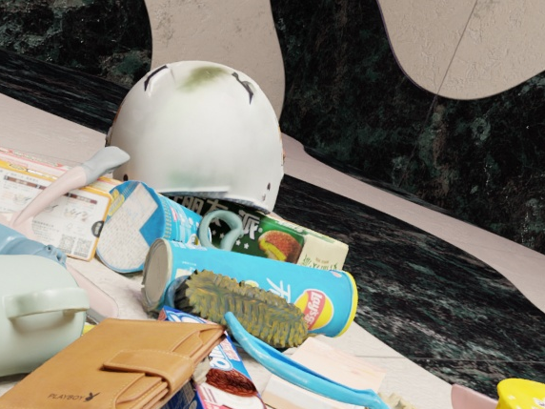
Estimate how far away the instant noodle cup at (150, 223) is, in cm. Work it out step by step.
Edges: (100, 227), (198, 227)
Actual size across the view ~ 10.8 cm
Size in pixels = 198 - 100 = 98 px
Focal length ~ 870 px
Distance = focal length * actual size / size in pixels = 870 * 10.8 / 98 = 95.9 cm
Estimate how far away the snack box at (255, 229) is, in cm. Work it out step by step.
Edges: (170, 197), (348, 246)
Actual size across the view ~ 23.5 cm
Size in pixels = sqrt((348 - 170)**2 + (246 - 197)**2) = 185 px
Distance = focal length * actual size / size in pixels = 870 * 23.5 / 185 = 110.5 cm
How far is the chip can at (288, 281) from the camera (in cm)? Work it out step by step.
Edges: (143, 273), (357, 304)
Actual size across the view ~ 21.5 cm
Size in pixels = sqrt((357 - 143)**2 + (304 - 273)**2) = 216 px
Distance = focal length * actual size / size in pixels = 870 * 21.5 / 216 = 86.6 cm
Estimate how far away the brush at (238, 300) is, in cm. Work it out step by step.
Edges: (174, 281), (310, 335)
Actual size across the view ~ 13.4 cm
Size in pixels = sqrt((310 - 174)**2 + (335 - 281)**2) = 146 px
Distance = focal length * actual size / size in pixels = 870 * 13.4 / 146 = 79.8 cm
